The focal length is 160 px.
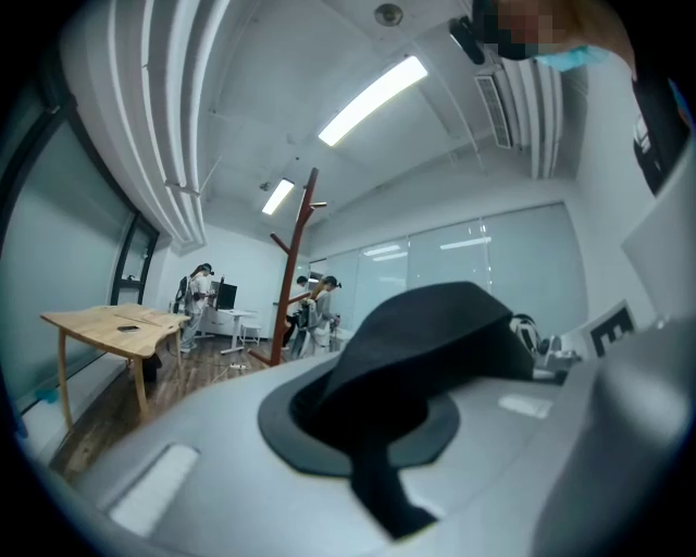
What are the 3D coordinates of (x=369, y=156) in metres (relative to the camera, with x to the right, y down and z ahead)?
(0.330, -1.954, 2.356)

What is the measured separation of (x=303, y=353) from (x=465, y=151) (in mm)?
4085

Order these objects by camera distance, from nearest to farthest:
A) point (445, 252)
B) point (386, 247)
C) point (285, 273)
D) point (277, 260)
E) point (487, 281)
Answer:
point (285, 273) → point (487, 281) → point (445, 252) → point (386, 247) → point (277, 260)

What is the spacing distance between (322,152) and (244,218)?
286.3 centimetres

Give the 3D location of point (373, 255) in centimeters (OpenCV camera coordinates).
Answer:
(47.3, -37.5, 314.4)

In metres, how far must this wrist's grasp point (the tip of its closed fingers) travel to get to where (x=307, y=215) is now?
0.605

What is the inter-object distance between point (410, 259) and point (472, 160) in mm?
1960

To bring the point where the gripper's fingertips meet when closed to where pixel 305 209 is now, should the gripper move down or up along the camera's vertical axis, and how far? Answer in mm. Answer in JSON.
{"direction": "up", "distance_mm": 317}

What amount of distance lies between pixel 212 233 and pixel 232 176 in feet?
4.901

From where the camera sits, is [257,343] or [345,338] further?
[257,343]

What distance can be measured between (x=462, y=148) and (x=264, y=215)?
15.804 feet

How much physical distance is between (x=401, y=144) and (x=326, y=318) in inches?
111.41

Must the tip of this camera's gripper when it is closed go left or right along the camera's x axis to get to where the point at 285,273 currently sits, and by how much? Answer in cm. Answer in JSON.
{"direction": "left", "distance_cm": 23.8}

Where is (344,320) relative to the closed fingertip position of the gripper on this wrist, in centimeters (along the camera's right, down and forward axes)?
(-11.0, 89.1, 317.3)

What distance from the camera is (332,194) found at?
11.302 feet

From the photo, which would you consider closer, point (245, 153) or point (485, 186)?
point (485, 186)

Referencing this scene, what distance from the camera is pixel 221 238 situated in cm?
345.6

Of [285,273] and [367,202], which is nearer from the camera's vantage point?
[285,273]

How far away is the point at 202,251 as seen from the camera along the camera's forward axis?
10.319 ft

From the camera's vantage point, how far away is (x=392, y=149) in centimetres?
216.1

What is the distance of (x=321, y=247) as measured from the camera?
4671 millimetres

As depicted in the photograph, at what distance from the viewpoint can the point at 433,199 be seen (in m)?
2.430

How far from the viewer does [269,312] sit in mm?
4089

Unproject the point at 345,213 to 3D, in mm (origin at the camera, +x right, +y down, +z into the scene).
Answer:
(-102, -1594, 4155)

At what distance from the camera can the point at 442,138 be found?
1.773 metres

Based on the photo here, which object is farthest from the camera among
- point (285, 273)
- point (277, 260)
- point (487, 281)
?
point (277, 260)

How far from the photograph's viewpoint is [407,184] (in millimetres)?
2890
